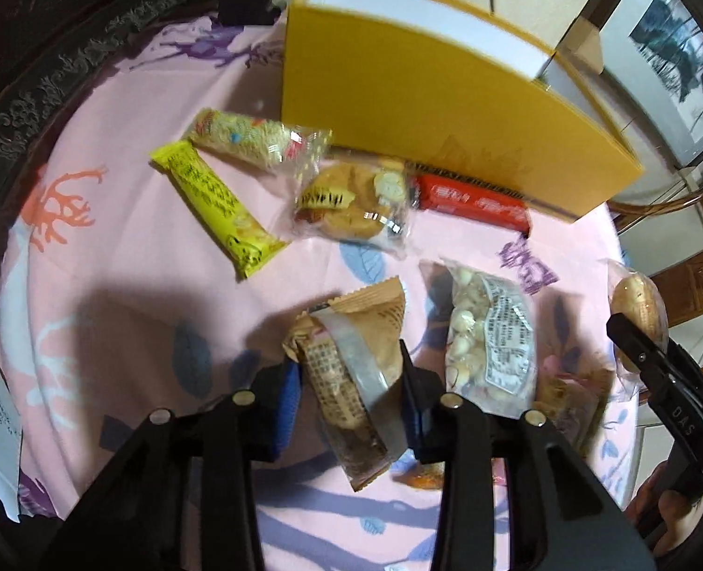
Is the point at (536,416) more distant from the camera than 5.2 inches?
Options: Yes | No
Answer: No
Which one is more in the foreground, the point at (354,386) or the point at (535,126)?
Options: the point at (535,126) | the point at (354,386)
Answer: the point at (354,386)
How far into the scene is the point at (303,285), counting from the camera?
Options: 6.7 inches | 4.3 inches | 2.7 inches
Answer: 6.7 inches
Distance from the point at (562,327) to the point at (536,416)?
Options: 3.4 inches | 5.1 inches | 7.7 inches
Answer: 7.7 inches
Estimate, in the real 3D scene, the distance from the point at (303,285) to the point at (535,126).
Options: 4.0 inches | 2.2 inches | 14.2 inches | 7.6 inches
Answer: 7.6 inches
